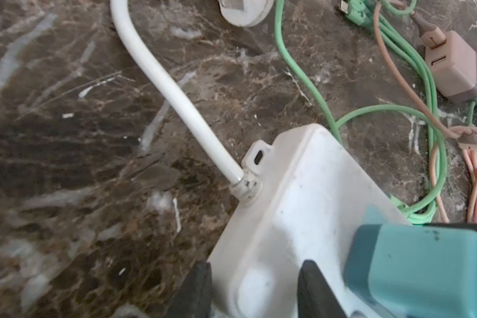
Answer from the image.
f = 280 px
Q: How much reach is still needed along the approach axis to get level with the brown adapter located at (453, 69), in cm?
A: 16 cm
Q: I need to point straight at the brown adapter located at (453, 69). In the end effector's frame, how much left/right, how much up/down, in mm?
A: 166 mm to the right and 21 mm up
